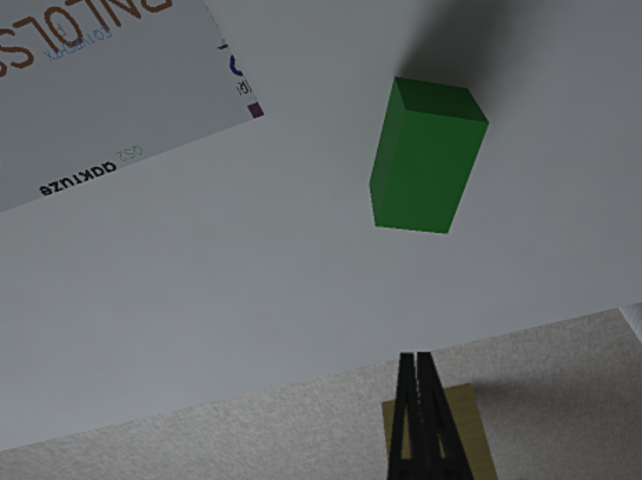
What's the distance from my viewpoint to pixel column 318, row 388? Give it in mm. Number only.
1542
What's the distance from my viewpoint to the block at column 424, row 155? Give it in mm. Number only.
167
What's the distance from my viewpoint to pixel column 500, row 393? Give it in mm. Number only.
1585
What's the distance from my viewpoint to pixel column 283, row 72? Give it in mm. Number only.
179
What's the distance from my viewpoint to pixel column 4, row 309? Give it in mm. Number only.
261
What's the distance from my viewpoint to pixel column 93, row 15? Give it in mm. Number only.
167
